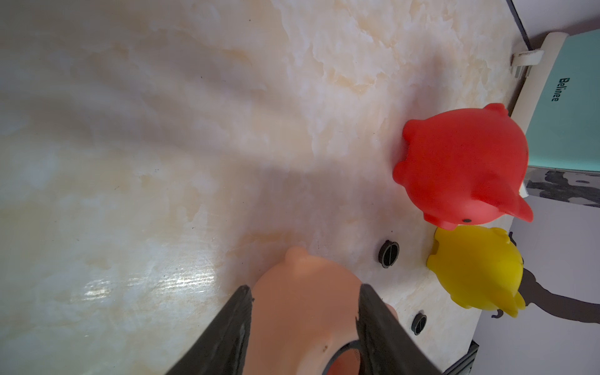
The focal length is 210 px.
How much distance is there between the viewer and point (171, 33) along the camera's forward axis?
120 mm

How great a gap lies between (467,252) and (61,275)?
42.3cm

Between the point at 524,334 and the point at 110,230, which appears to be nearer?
the point at 110,230

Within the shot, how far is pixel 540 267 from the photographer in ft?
1.950

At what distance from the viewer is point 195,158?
0.459ft

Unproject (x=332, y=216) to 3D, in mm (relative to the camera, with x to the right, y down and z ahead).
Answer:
(31, 35, 218)

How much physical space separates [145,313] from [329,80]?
215 millimetres

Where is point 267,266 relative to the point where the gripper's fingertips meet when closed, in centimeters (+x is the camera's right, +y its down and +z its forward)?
(-3.2, 2.3, 9.3)

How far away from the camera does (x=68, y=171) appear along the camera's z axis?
11.0 centimetres

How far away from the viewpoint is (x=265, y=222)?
0.178 metres

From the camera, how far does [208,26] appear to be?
5.06 inches

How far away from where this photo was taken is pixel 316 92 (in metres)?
0.178

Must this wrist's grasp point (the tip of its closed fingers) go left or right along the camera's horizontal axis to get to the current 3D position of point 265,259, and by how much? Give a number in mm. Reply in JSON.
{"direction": "left", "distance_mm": 33}

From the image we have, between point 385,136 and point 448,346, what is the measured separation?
580mm

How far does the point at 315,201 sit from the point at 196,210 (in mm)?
103

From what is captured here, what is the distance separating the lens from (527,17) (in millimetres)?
389

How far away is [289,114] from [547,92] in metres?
0.495

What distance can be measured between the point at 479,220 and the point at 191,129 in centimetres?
25.7

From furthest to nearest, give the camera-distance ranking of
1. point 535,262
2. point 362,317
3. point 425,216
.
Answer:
point 535,262, point 425,216, point 362,317

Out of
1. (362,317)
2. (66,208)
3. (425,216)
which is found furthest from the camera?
(425,216)

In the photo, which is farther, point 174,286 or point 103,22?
point 174,286

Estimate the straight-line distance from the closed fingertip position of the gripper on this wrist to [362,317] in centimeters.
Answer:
2.6

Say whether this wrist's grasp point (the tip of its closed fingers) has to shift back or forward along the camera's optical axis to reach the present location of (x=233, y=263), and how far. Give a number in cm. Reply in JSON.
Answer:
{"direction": "forward", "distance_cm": 7.5}

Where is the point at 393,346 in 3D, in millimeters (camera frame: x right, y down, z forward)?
(27, 47, 63)

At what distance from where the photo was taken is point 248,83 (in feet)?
0.484

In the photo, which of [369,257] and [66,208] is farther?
[369,257]

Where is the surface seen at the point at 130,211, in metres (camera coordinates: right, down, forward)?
(-0.105, 0.018, 0.128)
